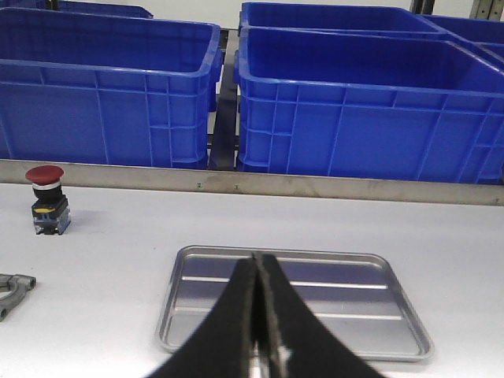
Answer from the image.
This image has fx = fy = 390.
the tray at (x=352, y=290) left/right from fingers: 0.103 m to the right
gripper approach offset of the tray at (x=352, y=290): 0.245 m
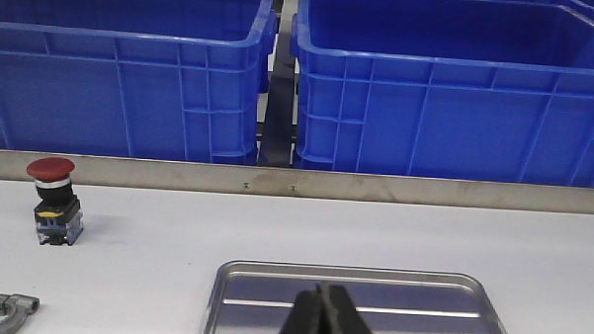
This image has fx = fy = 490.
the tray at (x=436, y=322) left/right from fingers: 0.097 m to the right
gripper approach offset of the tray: 0.245 m
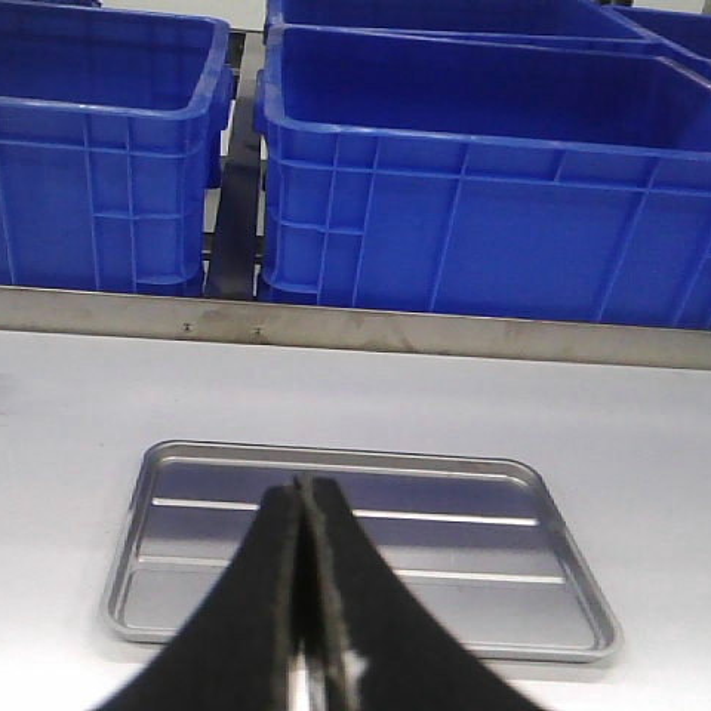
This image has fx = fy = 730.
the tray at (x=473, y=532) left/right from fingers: 0.097 m to the right
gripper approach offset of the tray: 0.245 m
